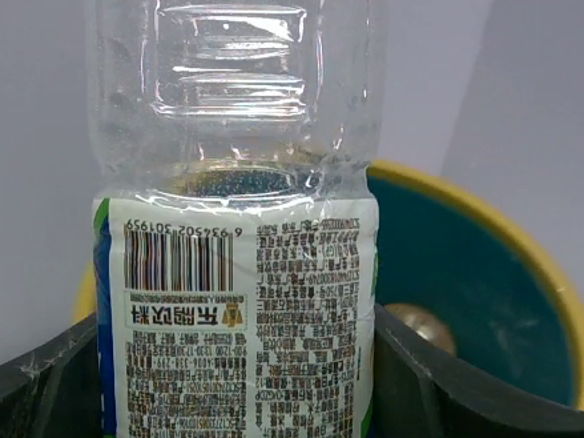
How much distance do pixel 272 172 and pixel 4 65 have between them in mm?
322

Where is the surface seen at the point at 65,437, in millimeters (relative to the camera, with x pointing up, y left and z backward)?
(-41, 42, -93)

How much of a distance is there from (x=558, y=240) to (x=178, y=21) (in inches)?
23.46

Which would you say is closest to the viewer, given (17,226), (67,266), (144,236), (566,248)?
(144,236)

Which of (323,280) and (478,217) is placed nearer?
(323,280)

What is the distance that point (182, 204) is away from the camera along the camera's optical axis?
10.1 cm

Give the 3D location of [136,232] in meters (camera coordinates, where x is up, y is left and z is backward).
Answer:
(-0.003, 0.030, -0.098)

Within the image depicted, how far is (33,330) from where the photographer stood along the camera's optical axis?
494 mm

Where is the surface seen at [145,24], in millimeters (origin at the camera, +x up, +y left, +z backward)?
(44, 33, -118)

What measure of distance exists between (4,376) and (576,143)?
0.59 m

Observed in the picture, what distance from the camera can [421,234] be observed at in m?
0.36

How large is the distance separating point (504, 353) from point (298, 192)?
10.00 inches

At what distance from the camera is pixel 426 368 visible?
93mm

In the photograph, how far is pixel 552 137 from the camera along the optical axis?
0.58 m

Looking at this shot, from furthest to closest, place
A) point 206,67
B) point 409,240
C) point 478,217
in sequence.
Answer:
point 409,240, point 478,217, point 206,67

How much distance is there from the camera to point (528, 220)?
637mm

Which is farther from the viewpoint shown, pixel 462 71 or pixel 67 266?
pixel 462 71

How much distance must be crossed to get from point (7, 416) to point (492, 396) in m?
0.07

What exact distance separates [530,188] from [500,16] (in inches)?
7.57

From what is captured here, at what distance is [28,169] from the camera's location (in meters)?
0.40

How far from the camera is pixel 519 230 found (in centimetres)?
31.3

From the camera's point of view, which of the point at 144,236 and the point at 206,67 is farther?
the point at 206,67

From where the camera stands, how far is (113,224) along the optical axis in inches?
3.90
